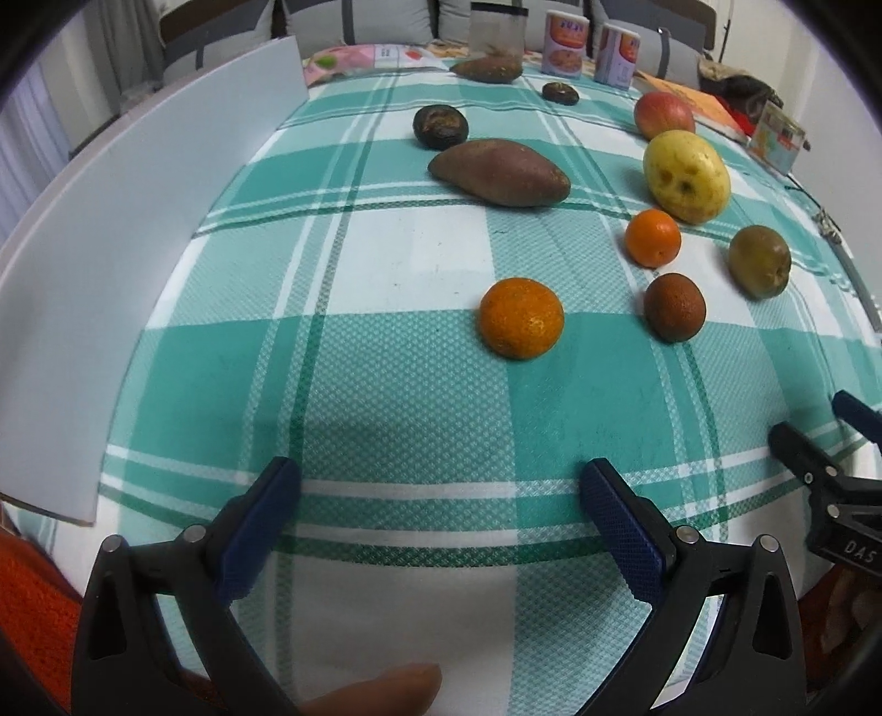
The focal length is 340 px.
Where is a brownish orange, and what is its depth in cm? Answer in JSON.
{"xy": [519, 314], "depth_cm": 11.6}
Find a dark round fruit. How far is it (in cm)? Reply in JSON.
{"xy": [439, 125], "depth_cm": 19.9}
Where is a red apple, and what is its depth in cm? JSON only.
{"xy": [660, 113], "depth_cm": 20.5}
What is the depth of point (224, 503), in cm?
10.5
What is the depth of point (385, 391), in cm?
12.6
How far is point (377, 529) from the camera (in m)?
0.102
